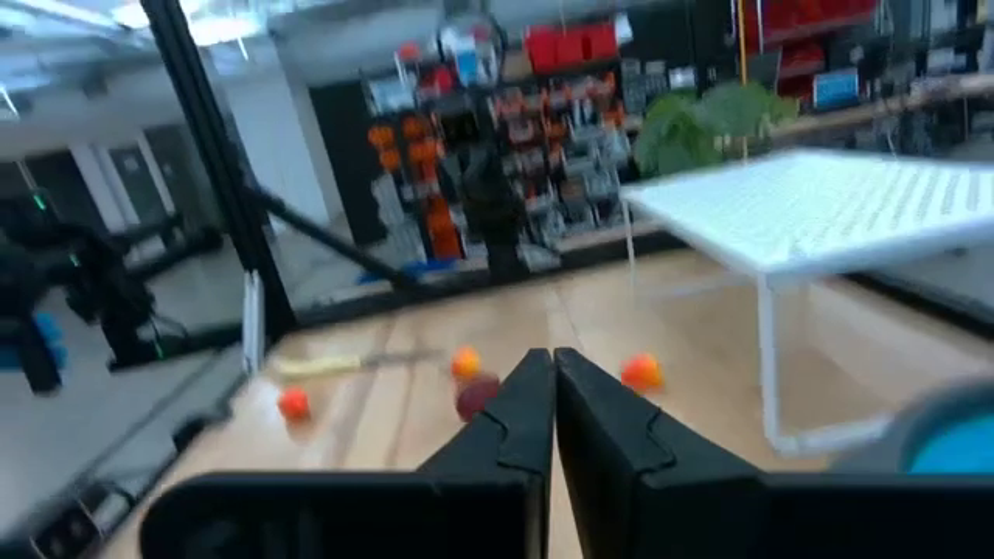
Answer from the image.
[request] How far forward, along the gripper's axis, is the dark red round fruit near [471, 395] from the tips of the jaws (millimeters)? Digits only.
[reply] 266
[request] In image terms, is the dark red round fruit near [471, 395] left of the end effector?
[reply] Yes.
